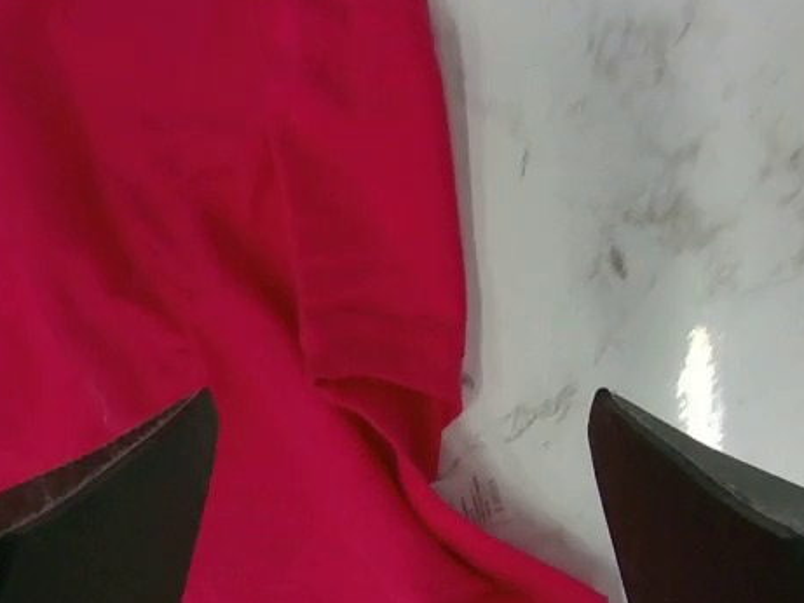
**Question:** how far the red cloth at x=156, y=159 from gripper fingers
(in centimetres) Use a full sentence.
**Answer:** The red cloth at x=156, y=159 is located 23.7 cm from the end effector's fingertips.

